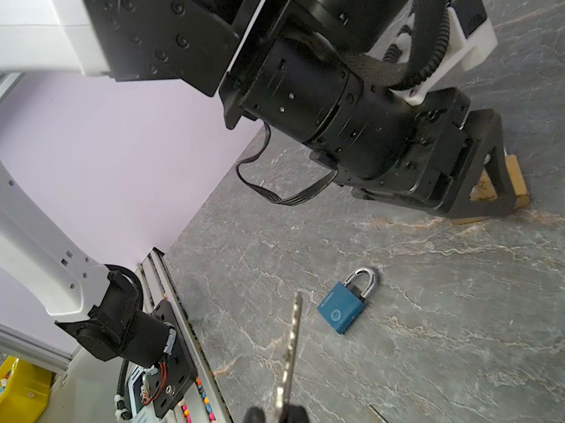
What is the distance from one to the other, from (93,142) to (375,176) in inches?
24.18

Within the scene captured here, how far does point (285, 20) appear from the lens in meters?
0.175

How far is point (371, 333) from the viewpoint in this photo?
293mm

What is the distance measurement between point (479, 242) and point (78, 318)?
0.405 meters

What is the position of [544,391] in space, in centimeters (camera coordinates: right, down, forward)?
(15.4, 10.0, 20.0)

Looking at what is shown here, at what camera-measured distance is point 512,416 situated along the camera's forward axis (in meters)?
0.202

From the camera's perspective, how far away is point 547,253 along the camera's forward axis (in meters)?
0.243

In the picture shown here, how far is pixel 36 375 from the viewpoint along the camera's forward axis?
26.57 inches

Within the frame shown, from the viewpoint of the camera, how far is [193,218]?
2.348 feet

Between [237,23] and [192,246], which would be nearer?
[237,23]

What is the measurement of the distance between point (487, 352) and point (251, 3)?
245 mm

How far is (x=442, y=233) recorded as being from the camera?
0.306 metres

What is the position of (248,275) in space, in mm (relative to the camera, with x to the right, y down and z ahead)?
(-48, 83, 467)

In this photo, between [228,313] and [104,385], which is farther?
[104,385]

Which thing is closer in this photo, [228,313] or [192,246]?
[228,313]

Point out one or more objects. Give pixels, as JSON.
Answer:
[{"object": "silver key", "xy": [291, 345]}]

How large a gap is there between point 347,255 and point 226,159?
483 millimetres

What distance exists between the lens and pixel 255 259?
47.5cm
